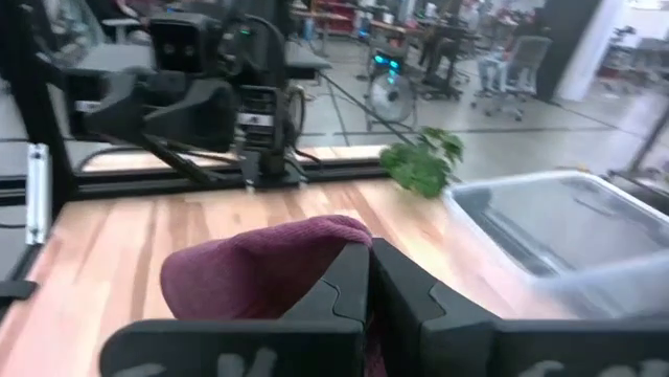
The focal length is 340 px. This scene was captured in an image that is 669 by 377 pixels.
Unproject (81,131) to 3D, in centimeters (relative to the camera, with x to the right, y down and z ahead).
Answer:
(-23.0, -5.3, 30.4)

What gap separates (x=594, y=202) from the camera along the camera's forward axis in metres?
0.50

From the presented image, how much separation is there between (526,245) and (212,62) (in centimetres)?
53.0

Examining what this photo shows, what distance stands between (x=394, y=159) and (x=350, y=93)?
3.48 metres

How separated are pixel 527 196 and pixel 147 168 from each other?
0.68m

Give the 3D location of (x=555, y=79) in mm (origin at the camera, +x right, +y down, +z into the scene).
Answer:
(2935, -1485, 4505)

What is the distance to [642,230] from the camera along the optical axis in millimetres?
439

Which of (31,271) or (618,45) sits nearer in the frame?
(31,271)

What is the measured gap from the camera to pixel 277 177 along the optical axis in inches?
27.31

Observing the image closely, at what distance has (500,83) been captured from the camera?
4400 mm

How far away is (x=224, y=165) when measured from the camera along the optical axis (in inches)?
27.79

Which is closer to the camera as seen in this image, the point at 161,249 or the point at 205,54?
the point at 205,54

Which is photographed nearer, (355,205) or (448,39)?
(355,205)

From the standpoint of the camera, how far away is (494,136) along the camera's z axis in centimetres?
369.0

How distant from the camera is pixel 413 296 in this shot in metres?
0.07

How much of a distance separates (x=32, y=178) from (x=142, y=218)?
15.8 centimetres

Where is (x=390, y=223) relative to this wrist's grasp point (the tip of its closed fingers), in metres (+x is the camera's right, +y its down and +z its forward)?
(0.091, 0.044, 0.529)

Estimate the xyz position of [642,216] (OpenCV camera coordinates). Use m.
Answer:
(0.399, 0.034, 0.439)

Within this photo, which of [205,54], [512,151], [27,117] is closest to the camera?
[205,54]

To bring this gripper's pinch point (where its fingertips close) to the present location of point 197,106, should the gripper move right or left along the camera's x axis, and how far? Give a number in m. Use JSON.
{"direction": "left", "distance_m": 0.121}

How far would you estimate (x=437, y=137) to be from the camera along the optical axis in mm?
721

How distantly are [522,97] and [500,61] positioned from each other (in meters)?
0.61

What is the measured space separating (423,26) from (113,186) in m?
4.61

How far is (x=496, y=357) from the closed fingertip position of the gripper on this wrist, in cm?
7.2

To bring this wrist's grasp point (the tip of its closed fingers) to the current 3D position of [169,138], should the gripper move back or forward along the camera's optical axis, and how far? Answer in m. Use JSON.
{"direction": "forward", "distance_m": 0.145}

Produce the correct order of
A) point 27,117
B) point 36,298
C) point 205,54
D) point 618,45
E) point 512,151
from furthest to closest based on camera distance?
point 618,45 → point 512,151 → point 27,117 → point 36,298 → point 205,54

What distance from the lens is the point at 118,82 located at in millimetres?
279
